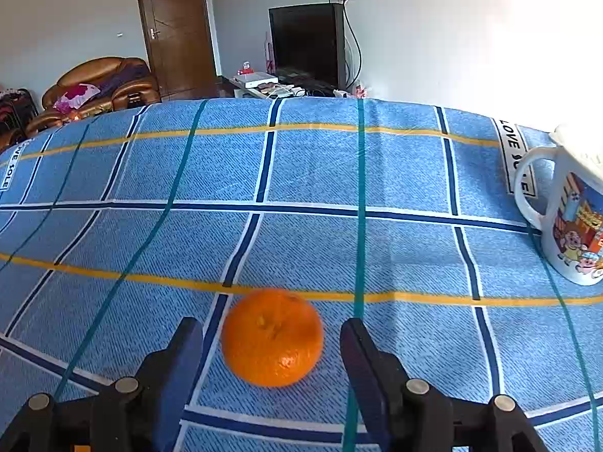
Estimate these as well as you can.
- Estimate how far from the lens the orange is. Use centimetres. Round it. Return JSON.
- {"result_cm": 13}
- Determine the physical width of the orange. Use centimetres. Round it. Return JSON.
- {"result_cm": 5}
